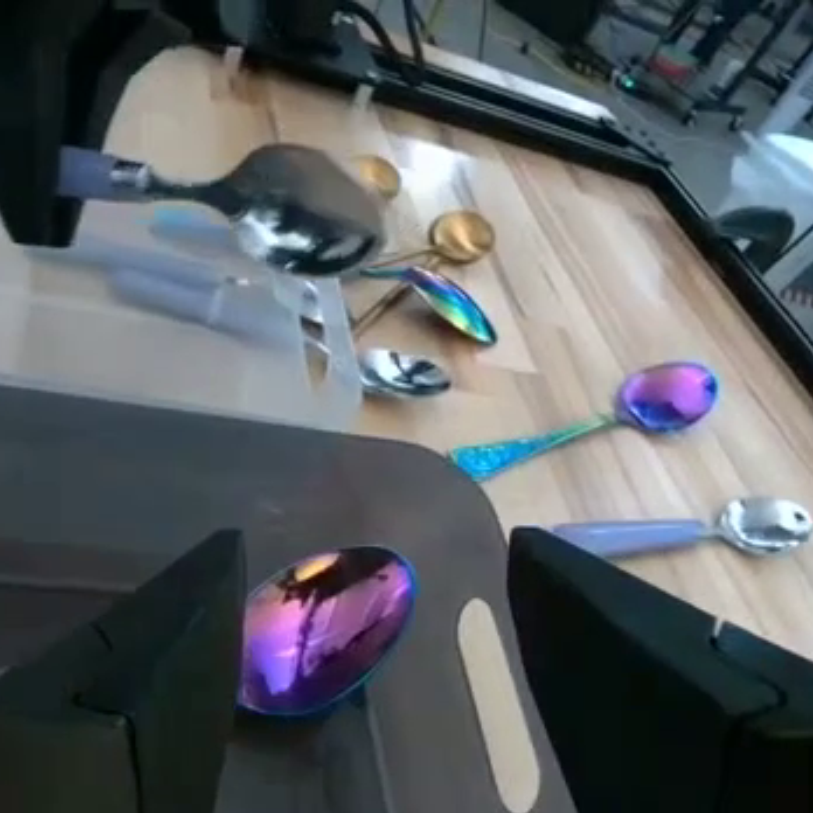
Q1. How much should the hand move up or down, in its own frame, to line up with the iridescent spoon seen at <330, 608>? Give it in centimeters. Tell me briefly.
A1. Move 6.9 centimeters down.

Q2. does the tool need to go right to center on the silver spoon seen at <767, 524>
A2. Yep.

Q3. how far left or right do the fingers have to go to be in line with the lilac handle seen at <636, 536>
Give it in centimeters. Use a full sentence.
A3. Centering the tool tip on the lilac handle seen at <636, 536> calls for a sideways translation of 13.8 centimeters to the right.

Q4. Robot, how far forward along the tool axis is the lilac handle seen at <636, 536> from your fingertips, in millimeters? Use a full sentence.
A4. The fingertips would draw even with the lilac handle seen at <636, 536> after a forward move of 216 millimeters.

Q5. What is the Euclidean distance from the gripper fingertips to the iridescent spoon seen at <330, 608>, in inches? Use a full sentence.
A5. The distance from the fingertips to the iridescent spoon seen at <330, 608> is 4.4 inches.

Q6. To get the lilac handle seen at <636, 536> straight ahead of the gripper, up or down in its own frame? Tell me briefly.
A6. Shift down.

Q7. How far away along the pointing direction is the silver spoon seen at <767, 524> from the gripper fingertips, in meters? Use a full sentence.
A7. The forward distance from the fingertips along the tool axis to the silver spoon seen at <767, 524> is 0.245 meters.

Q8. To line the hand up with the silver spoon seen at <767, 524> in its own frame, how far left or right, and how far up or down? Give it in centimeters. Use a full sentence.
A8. It's 21.8 centimeters to the right and 12.5 centimeters down in the gripper's frame.

